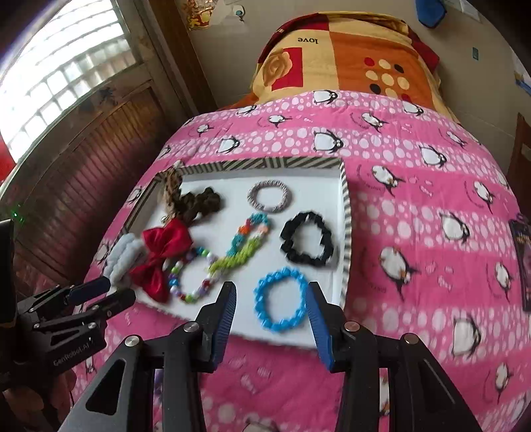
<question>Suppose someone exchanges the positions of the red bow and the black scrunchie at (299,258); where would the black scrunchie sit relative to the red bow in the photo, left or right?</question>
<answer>left</answer>
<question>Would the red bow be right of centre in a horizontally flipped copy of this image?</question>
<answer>yes</answer>
